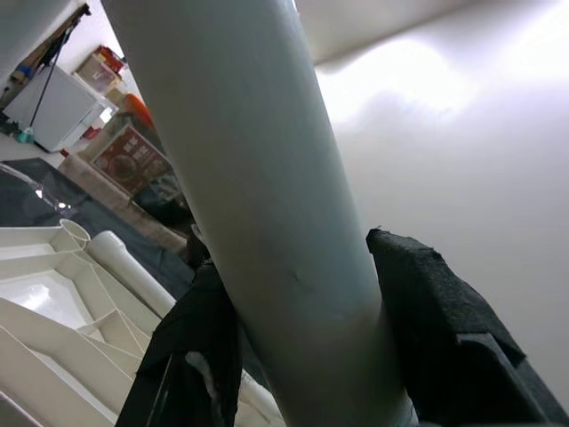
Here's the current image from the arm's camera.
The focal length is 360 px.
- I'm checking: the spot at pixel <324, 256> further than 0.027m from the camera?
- Yes.
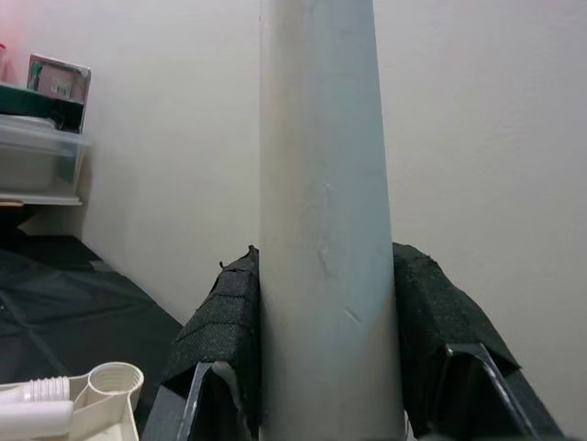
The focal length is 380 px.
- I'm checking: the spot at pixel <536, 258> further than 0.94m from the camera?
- No.
